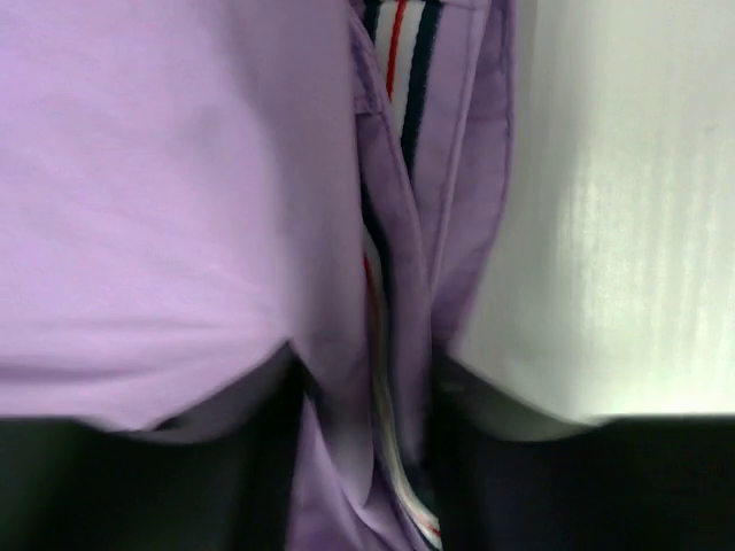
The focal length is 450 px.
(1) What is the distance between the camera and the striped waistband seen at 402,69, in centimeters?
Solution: 11.1 cm
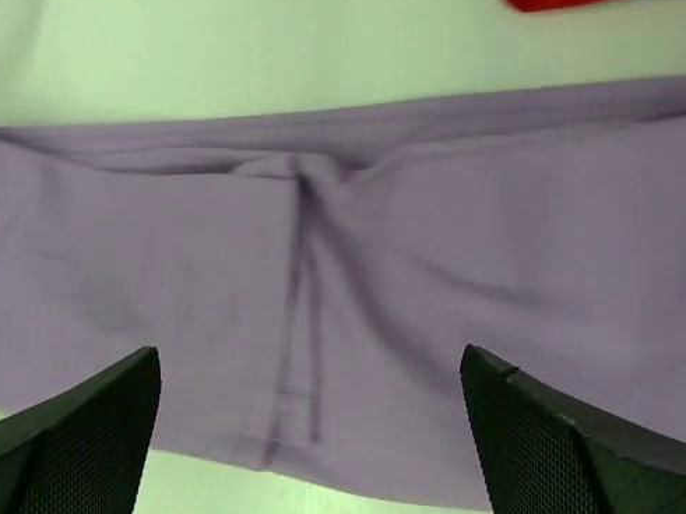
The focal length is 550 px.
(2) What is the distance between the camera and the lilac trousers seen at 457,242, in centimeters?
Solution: 34.1 cm
